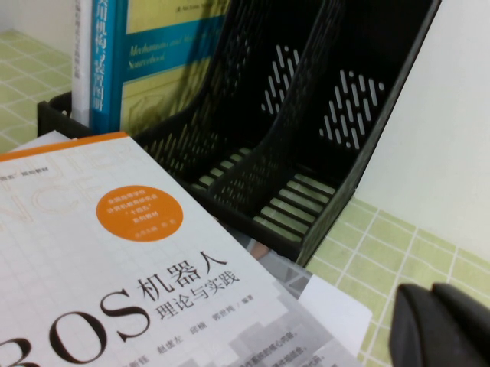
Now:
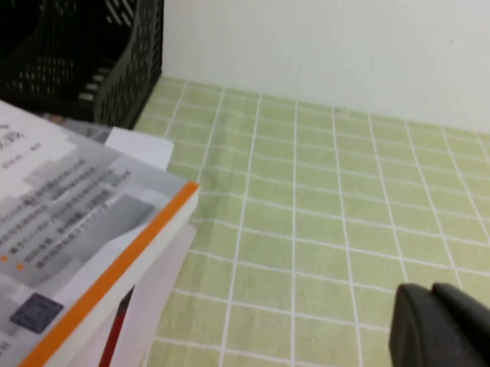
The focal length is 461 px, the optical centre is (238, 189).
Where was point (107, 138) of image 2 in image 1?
[305, 286]
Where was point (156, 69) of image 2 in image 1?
[352, 191]
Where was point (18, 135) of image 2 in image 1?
[234, 278]
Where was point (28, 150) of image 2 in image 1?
[240, 301]
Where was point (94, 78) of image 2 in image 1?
[289, 184]
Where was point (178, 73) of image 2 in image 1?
[370, 197]
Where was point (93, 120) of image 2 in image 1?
[295, 260]
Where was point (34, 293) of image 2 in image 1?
out of view
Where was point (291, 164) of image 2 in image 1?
hidden
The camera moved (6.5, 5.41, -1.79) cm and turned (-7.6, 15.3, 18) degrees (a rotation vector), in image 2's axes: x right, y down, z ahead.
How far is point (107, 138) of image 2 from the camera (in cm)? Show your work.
Same point in image 1: (305, 286)
Lens distortion: small
With the camera's turn undone = (305, 286) rotated by (7.6, -15.3, -18) degrees = (200, 218)
Disparity in x = 200 - 107 = 93 px
Pixels from centre = 200 - 238 = -38 px
Depth = (focal length × move right - pixels from centre × move ahead) / disparity = (461 × 6.5 - (-38) × (-1.79)) / 93 = (2996.5 - 68.02) / 93 = 2928.48 / 93 = 31.5 cm
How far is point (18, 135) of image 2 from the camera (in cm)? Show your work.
Same point in image 1: (234, 278)
Lens distortion: small
With the camera's turn undone = (234, 278) rotated by (7.6, -15.3, -18) degrees = (130, 235)
Disparity in x = 130 - 18 = 112 px
Pixels from centre = 130 - 238 = -108 px
Depth = (focal length × move right - pixels from centre × move ahead) / disparity = (461 × 6.5 - (-108) × (-1.79)) / 112 = (2996.5 - 193.32) / 112 = 2803.18 / 112 = 25.0 cm
